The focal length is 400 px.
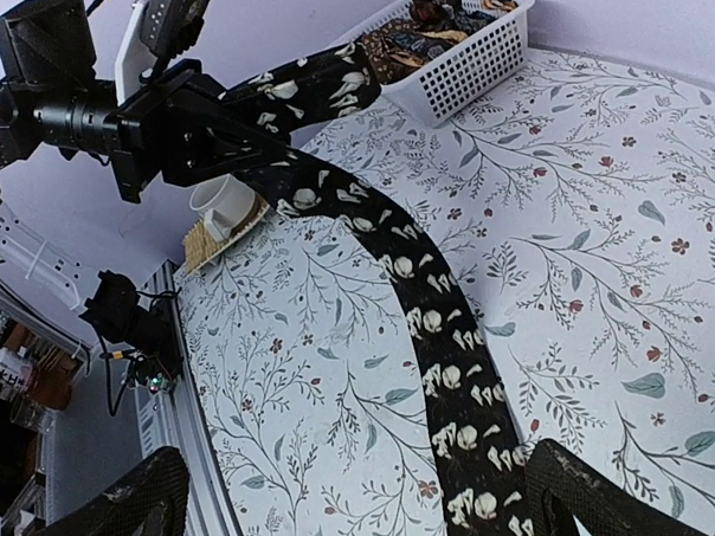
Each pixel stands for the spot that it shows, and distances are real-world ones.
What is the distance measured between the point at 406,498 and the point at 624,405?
0.587 feet

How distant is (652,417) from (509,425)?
0.355ft

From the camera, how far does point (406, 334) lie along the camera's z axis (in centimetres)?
37.2

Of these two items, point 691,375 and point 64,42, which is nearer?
point 64,42

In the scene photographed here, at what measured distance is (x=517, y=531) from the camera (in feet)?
0.729

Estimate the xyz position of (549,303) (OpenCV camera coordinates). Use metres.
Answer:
(0.161, 0.030, 0.311)

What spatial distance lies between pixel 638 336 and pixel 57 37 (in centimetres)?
45.6

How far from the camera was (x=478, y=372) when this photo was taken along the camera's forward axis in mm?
304

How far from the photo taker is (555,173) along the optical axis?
38.1 cm

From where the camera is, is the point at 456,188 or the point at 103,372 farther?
the point at 103,372

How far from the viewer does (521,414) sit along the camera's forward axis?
10.76 inches

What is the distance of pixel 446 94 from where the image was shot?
0.485 m

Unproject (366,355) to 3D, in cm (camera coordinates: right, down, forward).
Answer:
(0.9, 8.4, 38.3)

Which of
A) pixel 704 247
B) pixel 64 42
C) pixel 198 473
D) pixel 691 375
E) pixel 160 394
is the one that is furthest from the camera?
pixel 160 394

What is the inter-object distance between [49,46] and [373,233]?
0.864 ft

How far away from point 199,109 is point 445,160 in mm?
340

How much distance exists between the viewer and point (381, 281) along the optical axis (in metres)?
0.428

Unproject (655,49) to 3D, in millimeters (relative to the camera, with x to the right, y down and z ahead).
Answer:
(385, -280, 368)

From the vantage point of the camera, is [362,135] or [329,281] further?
[362,135]

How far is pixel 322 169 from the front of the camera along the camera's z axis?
25.7 cm

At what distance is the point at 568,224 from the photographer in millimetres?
341

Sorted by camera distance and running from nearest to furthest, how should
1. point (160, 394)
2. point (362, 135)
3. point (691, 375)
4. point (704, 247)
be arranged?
point (691, 375), point (704, 247), point (160, 394), point (362, 135)

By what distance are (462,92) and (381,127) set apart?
6.20 inches
